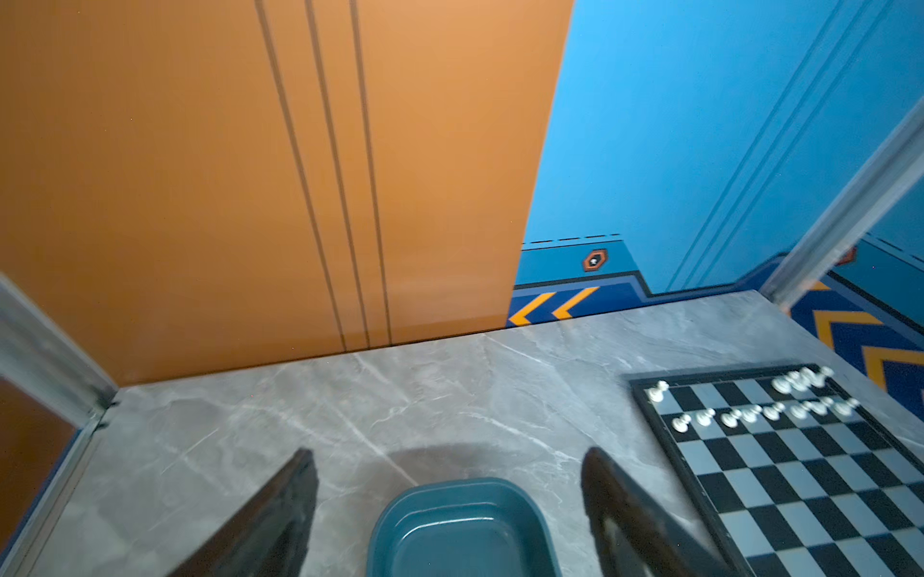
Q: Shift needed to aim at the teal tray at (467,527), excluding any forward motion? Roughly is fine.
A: Translate 21mm to the right and 289mm down.
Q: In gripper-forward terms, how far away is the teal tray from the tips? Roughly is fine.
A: About 139mm, forward only.
